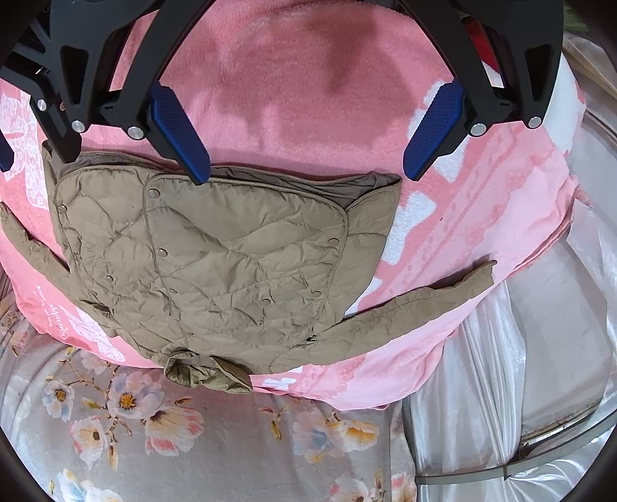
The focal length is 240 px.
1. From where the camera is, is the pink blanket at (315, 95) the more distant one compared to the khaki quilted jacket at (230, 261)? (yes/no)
No
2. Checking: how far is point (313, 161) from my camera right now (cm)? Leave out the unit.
21.7
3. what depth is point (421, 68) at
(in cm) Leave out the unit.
15.2
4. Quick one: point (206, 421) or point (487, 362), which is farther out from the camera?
point (206, 421)
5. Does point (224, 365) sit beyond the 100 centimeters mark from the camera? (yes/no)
No
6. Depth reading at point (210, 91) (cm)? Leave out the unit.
16.0
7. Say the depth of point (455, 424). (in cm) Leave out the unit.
39.8
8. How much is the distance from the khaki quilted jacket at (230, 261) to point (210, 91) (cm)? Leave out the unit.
18.2
